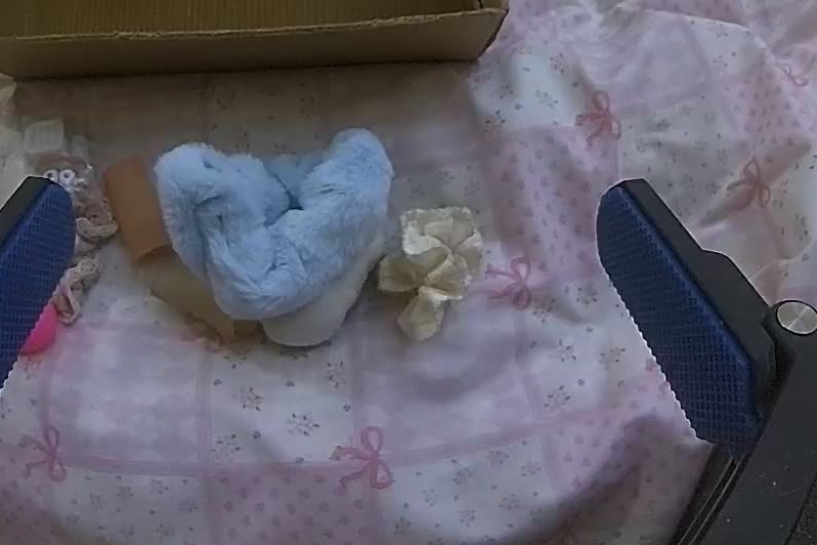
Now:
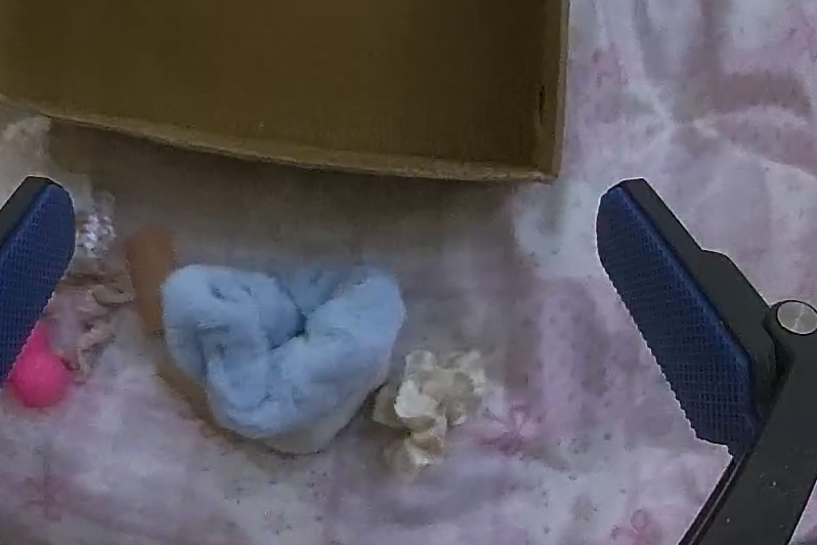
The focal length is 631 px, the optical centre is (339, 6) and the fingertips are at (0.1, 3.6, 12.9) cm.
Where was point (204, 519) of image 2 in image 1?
[224, 438]
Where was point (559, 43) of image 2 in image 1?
out of view
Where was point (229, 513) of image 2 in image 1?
[251, 423]
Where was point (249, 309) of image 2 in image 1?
[241, 181]
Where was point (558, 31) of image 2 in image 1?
out of view
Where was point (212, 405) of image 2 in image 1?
[217, 291]
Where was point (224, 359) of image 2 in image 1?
[225, 232]
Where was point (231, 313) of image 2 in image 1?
[226, 182]
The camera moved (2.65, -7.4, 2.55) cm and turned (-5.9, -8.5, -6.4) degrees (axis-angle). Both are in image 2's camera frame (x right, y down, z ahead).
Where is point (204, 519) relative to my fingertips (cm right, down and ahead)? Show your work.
Same point in image 1: (224, 438)
Lens distortion: too large to triangulate
Estimated depth ≈ 19.4 cm
Right of the camera ≈ -5.7 cm
Down from the camera ≈ 21.4 cm
From the fingertips = (right, down, depth) - fingertips = (-5.7, 21.4, 19.4) - (0.1, 3.6, 12.9) = (-5.8, 17.8, 6.5) cm
Between the fingers? no
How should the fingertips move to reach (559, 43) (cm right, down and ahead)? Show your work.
Same point in image 1: out of view, so can't triangulate
Estimated depth ≈ 22.1 cm
Right of the camera ≈ 8.0 cm
Down from the camera ≈ 1.3 cm
From the fingertips = (right, down, depth) - fingertips = (8.0, 1.3, 22.1) - (0.1, 3.6, 12.9) = (7.9, -2.3, 9.2) cm
Between the fingers? no
